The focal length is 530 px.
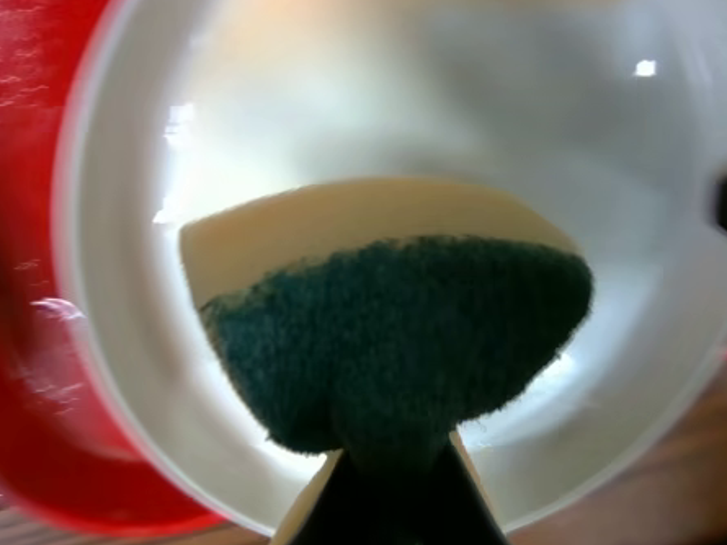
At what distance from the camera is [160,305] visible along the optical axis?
0.464ft

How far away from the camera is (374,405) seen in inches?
2.84

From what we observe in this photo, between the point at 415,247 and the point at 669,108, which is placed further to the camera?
the point at 669,108

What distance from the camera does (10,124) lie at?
117mm

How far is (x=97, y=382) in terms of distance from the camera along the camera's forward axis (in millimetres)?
146

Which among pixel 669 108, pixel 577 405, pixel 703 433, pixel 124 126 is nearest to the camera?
pixel 124 126

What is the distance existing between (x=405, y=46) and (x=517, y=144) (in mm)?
42

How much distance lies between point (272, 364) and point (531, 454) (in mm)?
147

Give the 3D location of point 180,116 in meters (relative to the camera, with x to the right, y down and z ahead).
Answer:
(-0.042, -0.036, 0.125)

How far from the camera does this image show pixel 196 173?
0.427 ft

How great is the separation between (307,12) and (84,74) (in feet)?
0.164

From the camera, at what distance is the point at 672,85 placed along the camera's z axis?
0.147 meters

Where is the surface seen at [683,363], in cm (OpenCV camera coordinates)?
(11.1, 3.1, 17.5)

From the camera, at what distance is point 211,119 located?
0.126m

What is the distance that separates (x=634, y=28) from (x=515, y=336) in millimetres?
113

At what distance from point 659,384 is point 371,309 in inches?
6.04

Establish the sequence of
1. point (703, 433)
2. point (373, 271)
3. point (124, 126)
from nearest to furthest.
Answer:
point (373, 271) < point (124, 126) < point (703, 433)

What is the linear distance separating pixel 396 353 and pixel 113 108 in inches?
3.57

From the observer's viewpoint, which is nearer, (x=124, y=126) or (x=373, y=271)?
(x=373, y=271)

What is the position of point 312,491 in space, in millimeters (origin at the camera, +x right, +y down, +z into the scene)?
(-7, 30, 73)

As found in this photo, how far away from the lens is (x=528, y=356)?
0.076 metres

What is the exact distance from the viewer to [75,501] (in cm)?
15.0

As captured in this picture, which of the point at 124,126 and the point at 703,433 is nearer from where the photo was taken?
the point at 124,126
